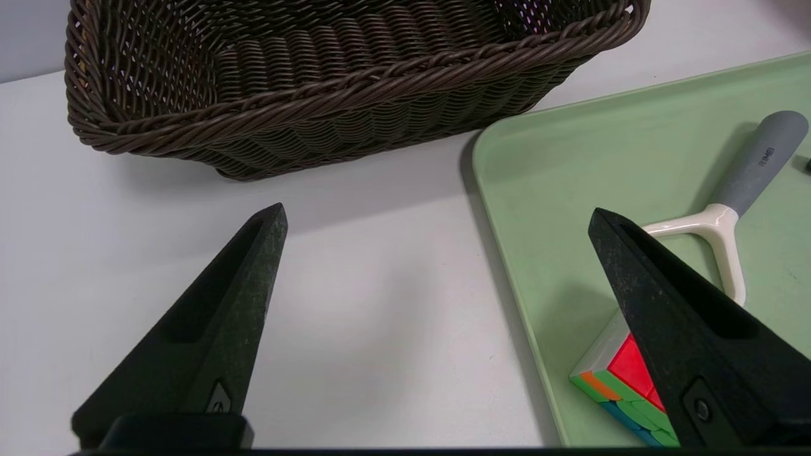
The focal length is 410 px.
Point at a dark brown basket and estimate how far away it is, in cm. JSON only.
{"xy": [317, 101], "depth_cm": 19.1}
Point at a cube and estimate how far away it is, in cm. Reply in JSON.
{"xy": [611, 373], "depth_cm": 16.9}
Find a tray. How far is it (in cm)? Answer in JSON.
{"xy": [538, 171], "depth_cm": 27.5}
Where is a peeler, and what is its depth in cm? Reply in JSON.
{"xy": [728, 215], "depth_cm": 23.4}
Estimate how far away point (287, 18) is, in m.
0.331
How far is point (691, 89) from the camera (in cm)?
28.9
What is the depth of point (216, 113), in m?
0.193
